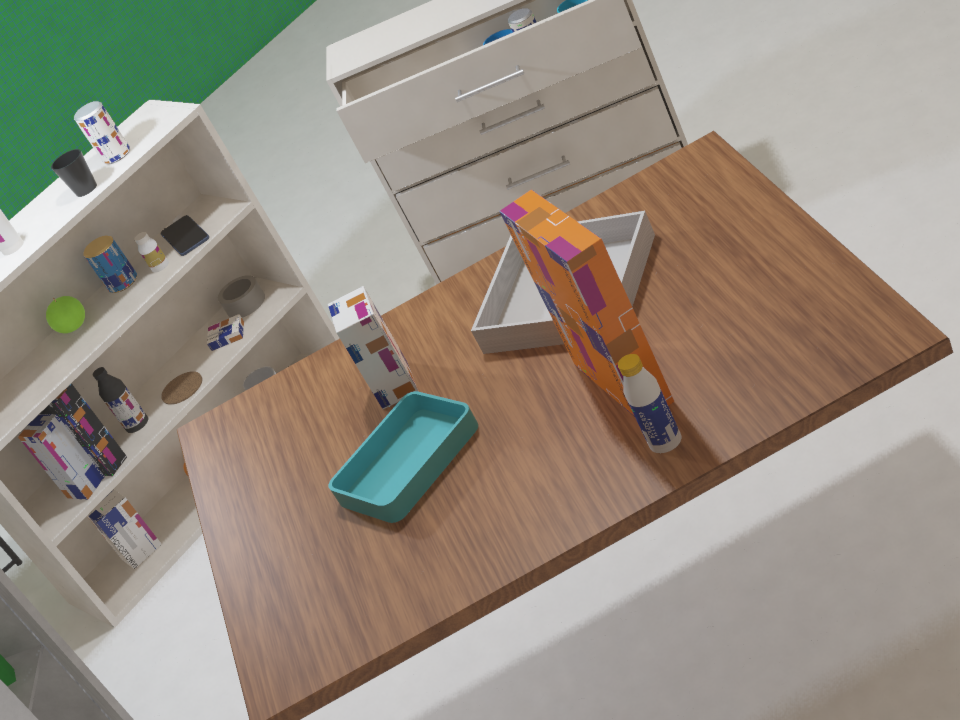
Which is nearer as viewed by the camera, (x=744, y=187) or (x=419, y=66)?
(x=744, y=187)

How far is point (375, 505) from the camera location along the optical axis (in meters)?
2.183

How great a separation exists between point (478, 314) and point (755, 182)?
495 millimetres

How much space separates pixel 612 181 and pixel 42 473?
56.23 inches

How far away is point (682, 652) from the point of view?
2708 mm

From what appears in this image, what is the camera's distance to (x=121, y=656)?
331.7 cm

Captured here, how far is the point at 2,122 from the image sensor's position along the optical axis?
4.884 m

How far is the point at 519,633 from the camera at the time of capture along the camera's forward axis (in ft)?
9.510

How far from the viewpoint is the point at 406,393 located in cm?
240.1

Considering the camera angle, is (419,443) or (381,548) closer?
(381,548)

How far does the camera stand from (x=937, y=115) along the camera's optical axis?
359.3cm

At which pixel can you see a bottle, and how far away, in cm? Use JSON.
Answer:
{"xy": [648, 405], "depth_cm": 202.4}

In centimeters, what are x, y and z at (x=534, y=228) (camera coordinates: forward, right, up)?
(205.5, 7.3, 17.6)

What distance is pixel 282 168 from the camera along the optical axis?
476.0 cm

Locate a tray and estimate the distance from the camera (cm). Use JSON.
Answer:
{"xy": [403, 456], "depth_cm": 229.3}

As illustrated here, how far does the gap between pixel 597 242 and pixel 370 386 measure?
0.550 m

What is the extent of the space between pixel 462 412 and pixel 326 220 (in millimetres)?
2203

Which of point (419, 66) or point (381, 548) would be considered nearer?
point (381, 548)

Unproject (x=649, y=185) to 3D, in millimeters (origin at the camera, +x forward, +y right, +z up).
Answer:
(2578, 284, 293)
